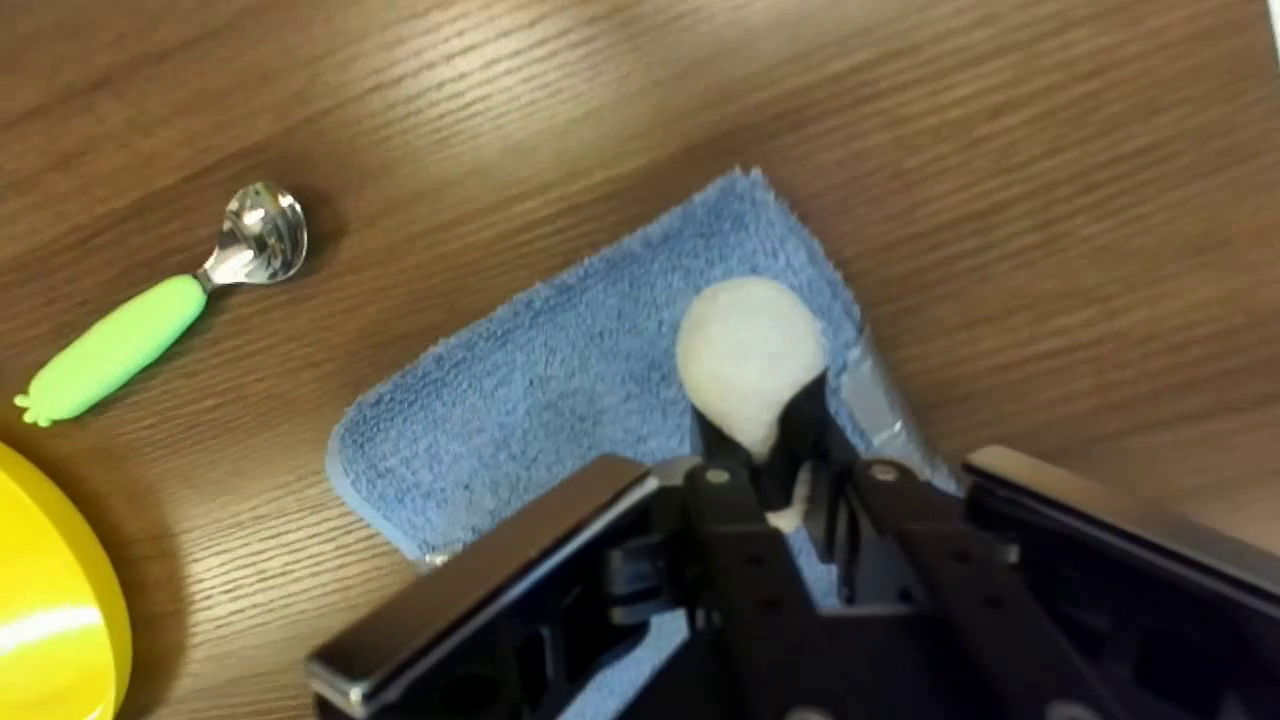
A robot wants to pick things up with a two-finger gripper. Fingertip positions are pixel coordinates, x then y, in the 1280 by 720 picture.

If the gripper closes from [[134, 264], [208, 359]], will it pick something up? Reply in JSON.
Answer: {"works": true}

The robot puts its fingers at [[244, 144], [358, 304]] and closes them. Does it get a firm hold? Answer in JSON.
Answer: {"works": false, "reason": "off_balance"}

